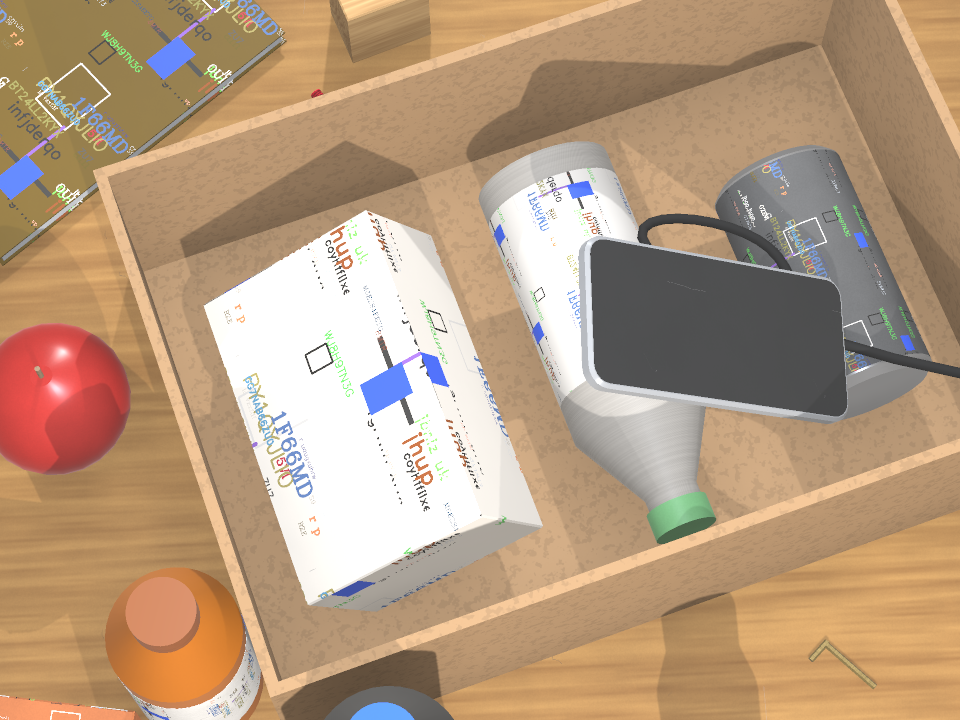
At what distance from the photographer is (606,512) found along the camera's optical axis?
1161 mm

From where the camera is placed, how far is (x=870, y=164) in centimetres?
122.2

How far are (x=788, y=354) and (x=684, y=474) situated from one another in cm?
7.7

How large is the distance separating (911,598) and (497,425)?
0.714 ft

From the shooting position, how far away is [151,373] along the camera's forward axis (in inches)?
46.88

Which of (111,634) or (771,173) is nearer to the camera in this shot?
(111,634)

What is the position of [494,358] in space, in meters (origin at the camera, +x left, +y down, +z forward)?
(-0.007, -0.001, 1.189)

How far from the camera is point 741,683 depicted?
113.6 centimetres

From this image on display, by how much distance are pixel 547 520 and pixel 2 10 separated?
0.39 m

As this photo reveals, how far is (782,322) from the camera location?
1093mm

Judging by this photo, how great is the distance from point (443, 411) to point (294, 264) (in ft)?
0.35

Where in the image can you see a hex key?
(842,660)

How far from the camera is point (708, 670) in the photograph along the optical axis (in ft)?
3.73

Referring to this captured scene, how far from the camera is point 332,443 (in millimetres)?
1097

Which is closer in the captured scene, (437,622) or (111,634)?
(111,634)

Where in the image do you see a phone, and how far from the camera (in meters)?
(711, 331), 1.069 meters

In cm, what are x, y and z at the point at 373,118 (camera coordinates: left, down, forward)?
(5.1, -11.5, 113.8)

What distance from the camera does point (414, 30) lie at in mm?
1241
